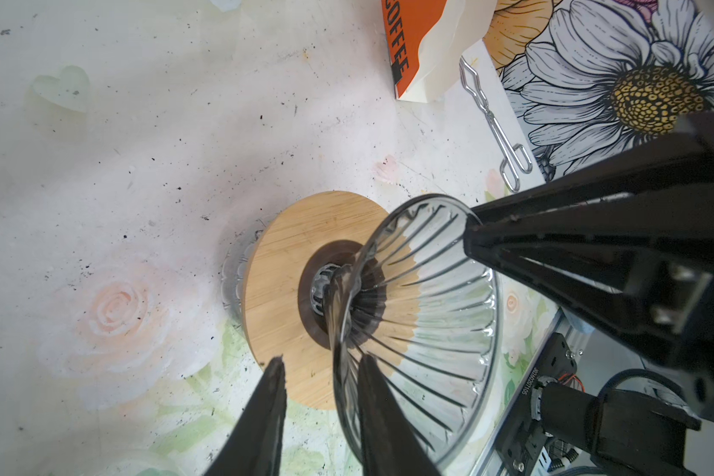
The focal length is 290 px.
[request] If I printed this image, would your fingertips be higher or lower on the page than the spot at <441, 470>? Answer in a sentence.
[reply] In the image, the fingertips appear higher than the spot at <441, 470>.
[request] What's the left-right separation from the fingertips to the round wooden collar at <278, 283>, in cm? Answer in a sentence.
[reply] The lateral offset of the round wooden collar at <278, 283> from the gripper fingertips is 2.3 centimeters left.
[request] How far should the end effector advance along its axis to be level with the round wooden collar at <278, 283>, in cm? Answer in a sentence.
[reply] Depth-wise, along the approach, the round wooden collar at <278, 283> lies in front of the fingers by 6.4 centimeters.
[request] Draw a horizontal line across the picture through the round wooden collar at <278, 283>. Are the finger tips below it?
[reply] Yes.
